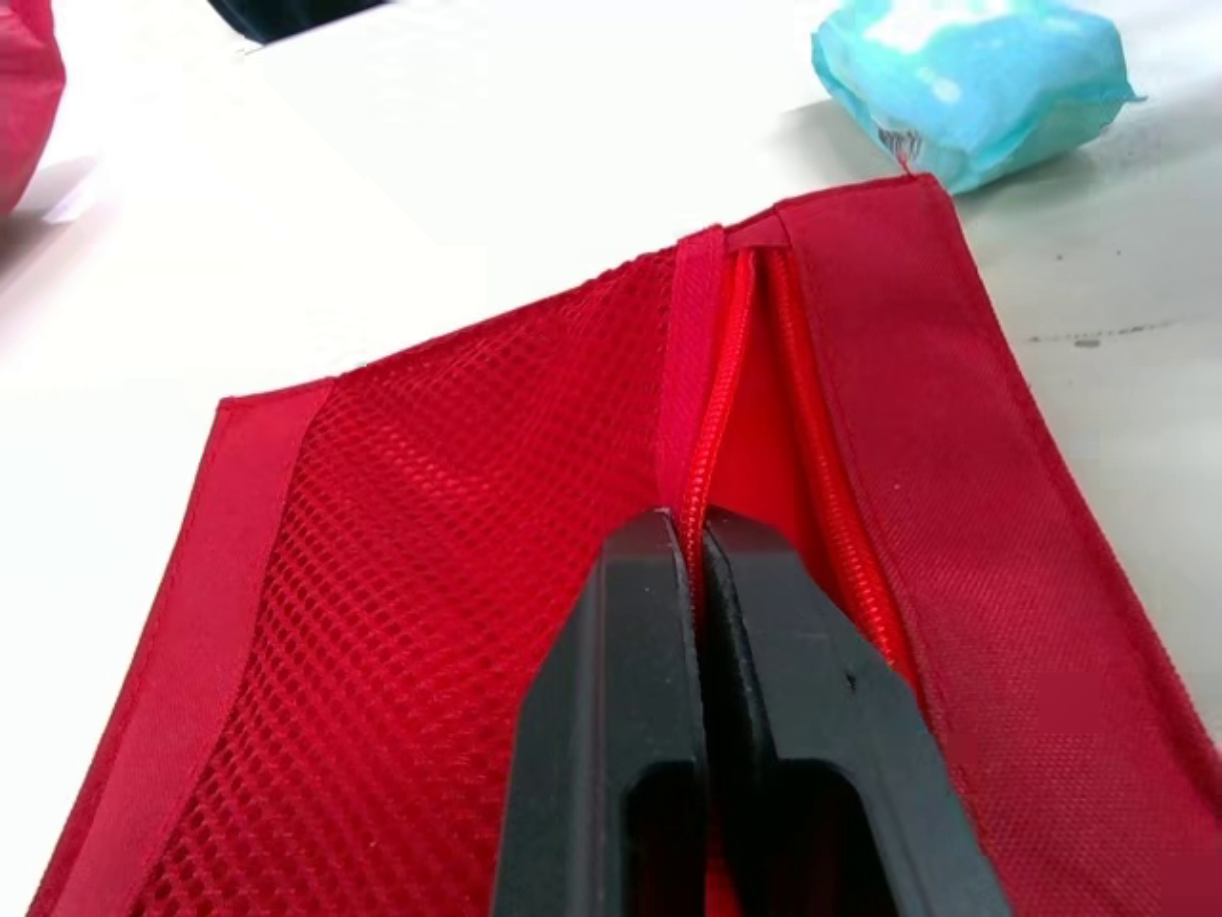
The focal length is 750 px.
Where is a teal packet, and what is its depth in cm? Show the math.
Position in the image: (974, 90)
Endpoints: (833, 96), (1137, 96)
Span in the image = 1137 - 833 = 304 px
Physical span ~ 7.1 cm
Depth = focal length * physical span / span in the image = 750 * 7.1 / 304 = 17.5 cm
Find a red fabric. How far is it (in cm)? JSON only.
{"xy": [464, 472], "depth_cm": 14.3}
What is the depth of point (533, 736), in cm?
6.2
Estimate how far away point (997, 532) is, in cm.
10.3
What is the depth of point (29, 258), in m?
0.347
